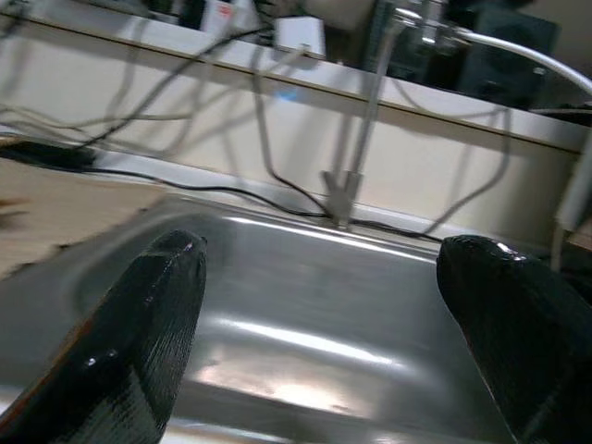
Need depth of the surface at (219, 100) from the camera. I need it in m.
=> It's roughly 0.583 meters from the lens.
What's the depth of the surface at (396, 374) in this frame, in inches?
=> Roughly 21.1 inches.
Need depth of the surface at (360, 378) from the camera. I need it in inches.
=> It's about 20.6 inches away.
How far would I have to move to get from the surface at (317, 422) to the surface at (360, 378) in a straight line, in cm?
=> About 39.2 centimeters, straight-line.
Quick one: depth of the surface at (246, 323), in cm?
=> Close to 54.2 centimeters.
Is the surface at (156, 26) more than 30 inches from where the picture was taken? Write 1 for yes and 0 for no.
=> 0
